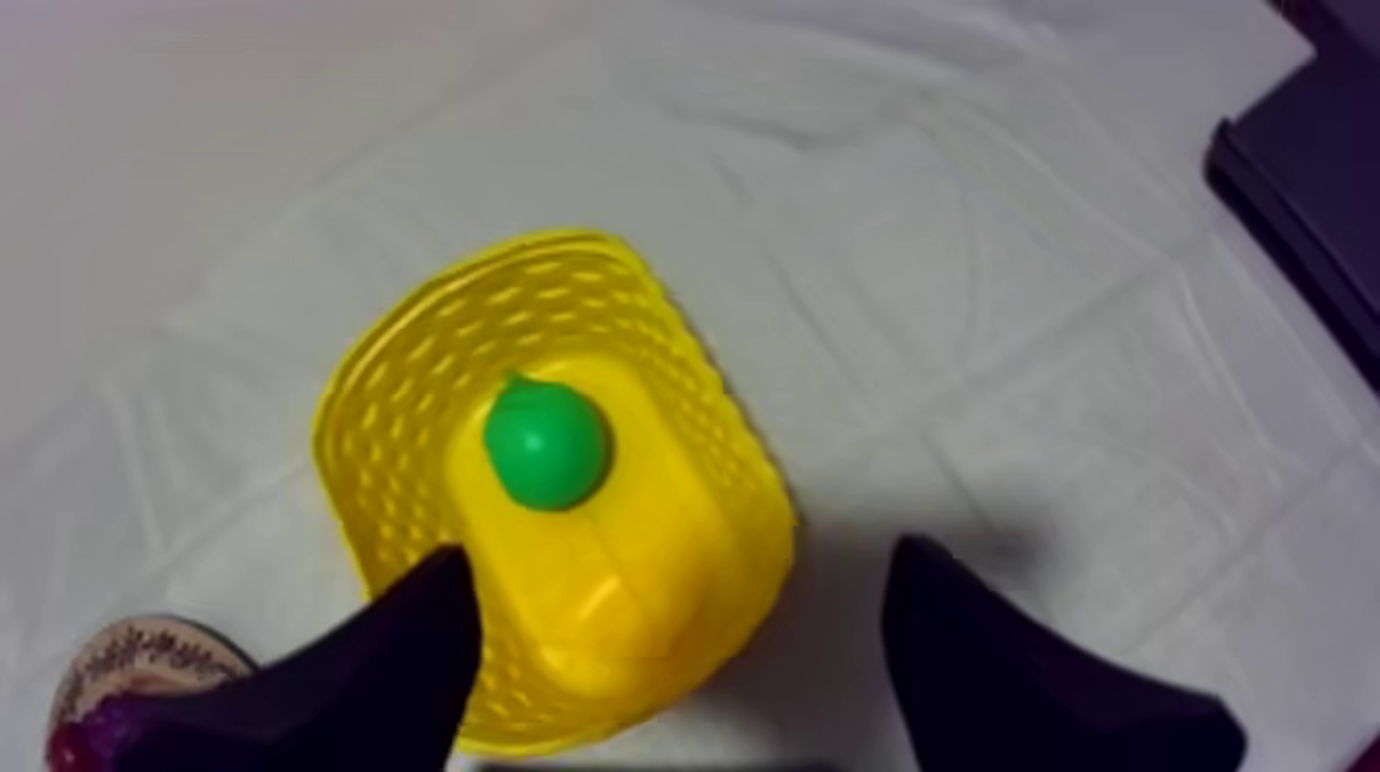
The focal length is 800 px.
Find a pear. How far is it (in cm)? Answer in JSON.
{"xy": [549, 444], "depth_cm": 38.8}
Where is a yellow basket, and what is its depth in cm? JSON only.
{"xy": [411, 370], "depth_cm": 38.5}
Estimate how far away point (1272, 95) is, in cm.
40.3
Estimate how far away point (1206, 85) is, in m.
0.445
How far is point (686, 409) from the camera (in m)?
0.394
